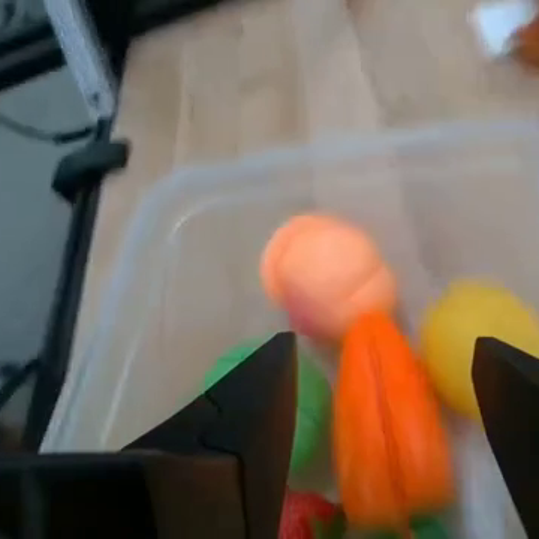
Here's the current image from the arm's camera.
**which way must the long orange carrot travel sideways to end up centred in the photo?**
left

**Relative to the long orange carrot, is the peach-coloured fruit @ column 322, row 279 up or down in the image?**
up

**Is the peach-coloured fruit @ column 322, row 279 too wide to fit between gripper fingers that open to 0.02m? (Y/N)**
Y

